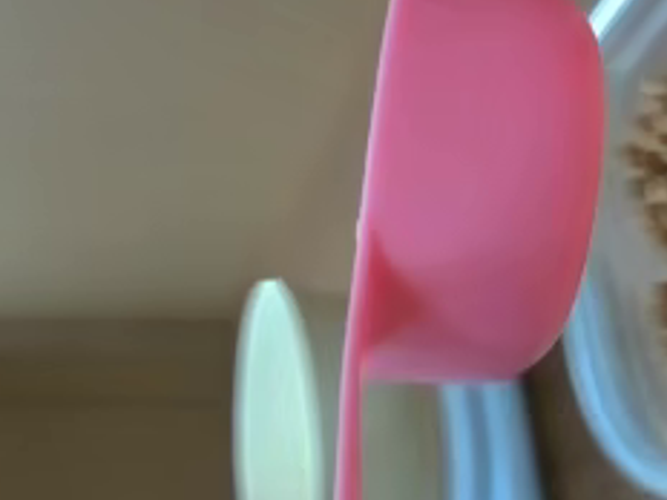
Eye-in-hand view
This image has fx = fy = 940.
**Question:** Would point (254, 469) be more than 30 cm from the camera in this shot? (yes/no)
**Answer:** yes

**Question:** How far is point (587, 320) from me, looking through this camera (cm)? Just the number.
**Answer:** 22.1

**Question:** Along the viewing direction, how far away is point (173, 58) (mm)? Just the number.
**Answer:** 712

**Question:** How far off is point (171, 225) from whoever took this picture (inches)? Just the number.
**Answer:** 38.6

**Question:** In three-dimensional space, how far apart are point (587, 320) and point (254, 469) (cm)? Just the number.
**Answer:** 32.2

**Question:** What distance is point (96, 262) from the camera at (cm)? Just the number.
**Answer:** 105.9

